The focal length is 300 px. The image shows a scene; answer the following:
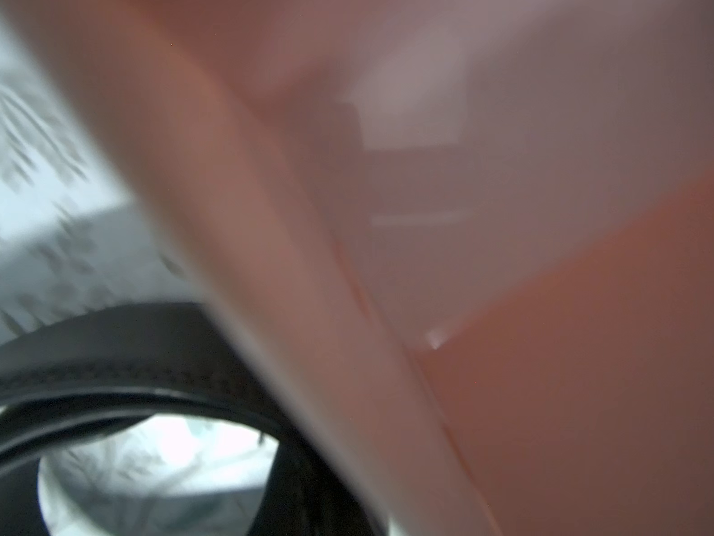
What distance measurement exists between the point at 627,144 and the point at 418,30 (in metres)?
0.06

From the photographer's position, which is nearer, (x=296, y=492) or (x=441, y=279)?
(x=296, y=492)

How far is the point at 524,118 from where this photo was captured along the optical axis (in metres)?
0.08

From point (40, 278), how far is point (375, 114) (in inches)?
4.12

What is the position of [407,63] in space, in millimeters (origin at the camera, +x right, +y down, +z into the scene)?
(11, -45, 74)

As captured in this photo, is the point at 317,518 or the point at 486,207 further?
the point at 486,207

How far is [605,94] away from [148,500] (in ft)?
0.59

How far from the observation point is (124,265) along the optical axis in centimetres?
7.9

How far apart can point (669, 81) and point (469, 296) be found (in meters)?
0.06

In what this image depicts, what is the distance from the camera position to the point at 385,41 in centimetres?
7.2

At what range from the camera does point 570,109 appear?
0.264 feet

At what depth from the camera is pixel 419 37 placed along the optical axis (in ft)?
0.24

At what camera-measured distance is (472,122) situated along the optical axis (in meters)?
0.08

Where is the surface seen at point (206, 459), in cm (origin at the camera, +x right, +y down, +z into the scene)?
(-5.3, 6.2, 10.1)

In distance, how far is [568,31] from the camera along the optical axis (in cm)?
7.6

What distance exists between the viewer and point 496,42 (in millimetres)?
74

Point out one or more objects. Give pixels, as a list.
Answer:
- coil (107,366)

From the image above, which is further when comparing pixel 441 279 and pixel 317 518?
pixel 441 279
